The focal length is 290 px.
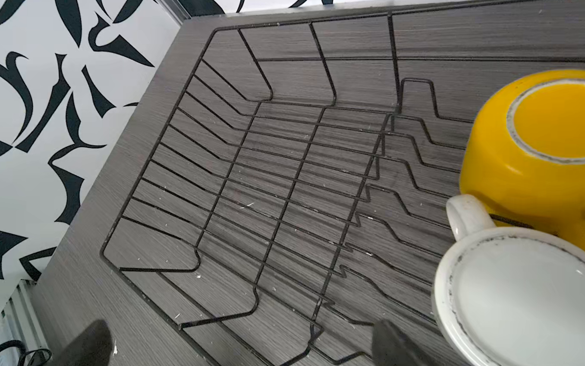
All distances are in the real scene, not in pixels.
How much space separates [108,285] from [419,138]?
20.64 inches

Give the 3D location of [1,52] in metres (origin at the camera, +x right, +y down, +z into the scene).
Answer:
(-0.560, -0.237, 0.459)

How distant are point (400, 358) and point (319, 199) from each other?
0.28 meters

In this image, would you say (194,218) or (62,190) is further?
(62,190)

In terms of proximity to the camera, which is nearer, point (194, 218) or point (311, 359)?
point (311, 359)

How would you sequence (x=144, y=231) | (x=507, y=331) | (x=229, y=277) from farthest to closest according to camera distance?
(x=144, y=231) → (x=229, y=277) → (x=507, y=331)

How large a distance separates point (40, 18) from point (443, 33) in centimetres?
71.4

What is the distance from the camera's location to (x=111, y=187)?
57.1 centimetres

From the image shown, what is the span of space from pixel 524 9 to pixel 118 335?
666 mm

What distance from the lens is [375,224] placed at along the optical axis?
0.34 m

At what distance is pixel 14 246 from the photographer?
1.852ft

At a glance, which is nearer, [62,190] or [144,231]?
[144,231]

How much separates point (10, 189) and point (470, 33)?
0.85 metres

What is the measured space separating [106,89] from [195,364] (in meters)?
0.61

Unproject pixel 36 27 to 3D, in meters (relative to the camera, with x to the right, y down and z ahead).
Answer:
(-0.519, -0.296, 0.492)

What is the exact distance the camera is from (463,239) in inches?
8.20

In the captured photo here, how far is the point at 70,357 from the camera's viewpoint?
68mm

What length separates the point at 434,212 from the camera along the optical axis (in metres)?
0.32

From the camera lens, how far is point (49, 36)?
0.52 meters

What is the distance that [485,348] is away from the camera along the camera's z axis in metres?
0.18

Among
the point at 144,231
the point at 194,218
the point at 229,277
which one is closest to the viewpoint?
the point at 229,277

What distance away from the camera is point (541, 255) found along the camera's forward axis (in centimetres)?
18.9

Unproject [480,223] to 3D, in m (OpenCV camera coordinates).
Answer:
(0.119, 0.024, 0.214)
